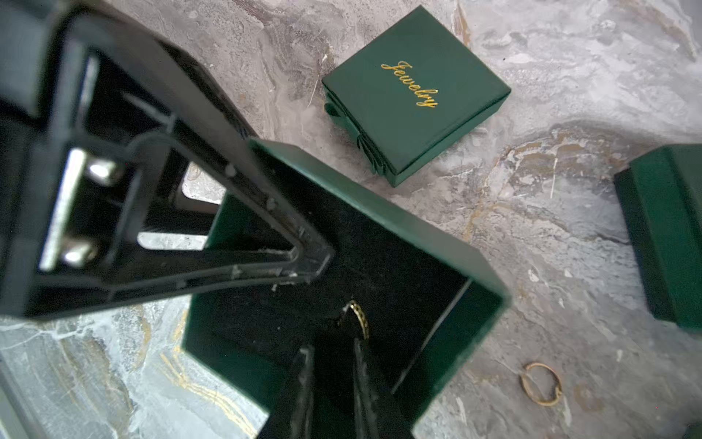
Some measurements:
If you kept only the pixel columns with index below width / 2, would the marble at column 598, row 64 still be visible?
no
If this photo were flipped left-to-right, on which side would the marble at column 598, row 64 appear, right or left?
left
